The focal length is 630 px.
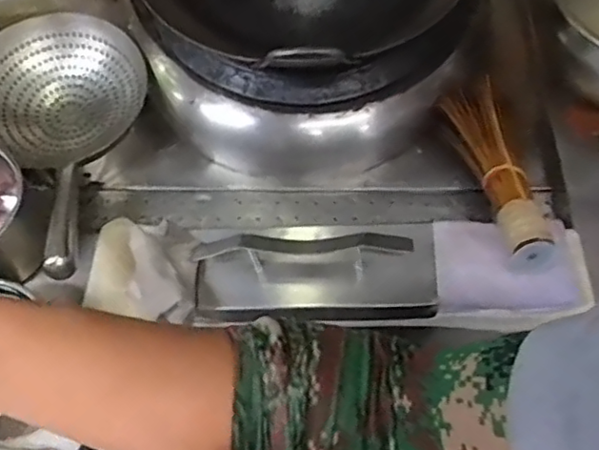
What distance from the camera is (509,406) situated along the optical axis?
11.13 inches

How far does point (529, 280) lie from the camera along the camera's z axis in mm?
671

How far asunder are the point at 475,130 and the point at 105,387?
60.1 centimetres

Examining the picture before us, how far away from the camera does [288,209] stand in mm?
834

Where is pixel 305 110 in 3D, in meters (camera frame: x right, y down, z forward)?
(0.008, -0.147, 0.805)

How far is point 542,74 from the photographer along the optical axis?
0.921m

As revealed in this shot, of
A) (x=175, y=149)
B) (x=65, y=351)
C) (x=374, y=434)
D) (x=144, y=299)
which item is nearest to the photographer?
(x=65, y=351)

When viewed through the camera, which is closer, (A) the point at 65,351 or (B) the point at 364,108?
(A) the point at 65,351

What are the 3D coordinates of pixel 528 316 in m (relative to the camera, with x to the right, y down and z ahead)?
(0.252, 0.100, 0.683)

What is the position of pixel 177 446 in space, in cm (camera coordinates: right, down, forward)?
(-6.1, 11.1, 31.8)

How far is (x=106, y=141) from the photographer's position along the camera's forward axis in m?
0.884

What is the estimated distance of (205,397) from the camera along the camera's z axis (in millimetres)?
315

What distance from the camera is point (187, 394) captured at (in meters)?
0.314

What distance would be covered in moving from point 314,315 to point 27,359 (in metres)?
0.449

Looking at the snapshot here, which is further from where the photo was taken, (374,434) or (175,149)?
(175,149)

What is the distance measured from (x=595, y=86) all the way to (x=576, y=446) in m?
0.633

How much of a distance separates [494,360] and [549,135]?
65.4 cm

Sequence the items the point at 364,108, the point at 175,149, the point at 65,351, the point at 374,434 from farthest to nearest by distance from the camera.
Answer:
1. the point at 175,149
2. the point at 364,108
3. the point at 374,434
4. the point at 65,351

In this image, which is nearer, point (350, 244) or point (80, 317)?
point (80, 317)

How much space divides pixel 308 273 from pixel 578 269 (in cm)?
30.0

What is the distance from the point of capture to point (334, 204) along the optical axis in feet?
2.739

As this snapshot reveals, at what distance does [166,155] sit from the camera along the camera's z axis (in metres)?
0.912

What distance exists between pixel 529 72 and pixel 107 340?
0.858m
